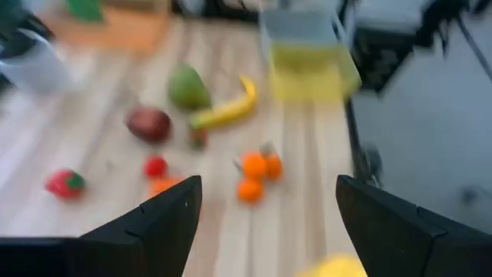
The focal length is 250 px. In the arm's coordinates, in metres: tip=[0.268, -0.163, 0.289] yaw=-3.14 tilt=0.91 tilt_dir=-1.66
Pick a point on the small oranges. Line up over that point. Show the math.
Small oranges: pixel (254, 173)
Spot straight below the gripper: (233, 263)
Gap right in the picture ≈ 0.028 m
Gap up in the picture ≈ 0.129 m
Picture right, in the arm's axes = (cos(yaw), sin(yaw)) = (cos(-3.14), sin(-3.14)) = (-1.000, -0.002)
Picture up, in the arm's axes = (-sin(yaw), cos(yaw)) = (0.002, -1.000)
Move = gap right × picture right + gap up × picture up = 0.028 × (-1.000, -0.002) + 0.129 × (0.002, -1.000) = (-0.028, -0.129) m
Target = tip + move = (0.268, -0.163) + (-0.028, -0.129) = (0.240, -0.292) m
Distance to move = √((-0.028)² + (-0.129)²) = 0.132 m
Lined up to begin with (within 0.02 m)? 0.132 ≥ 0.02, so no
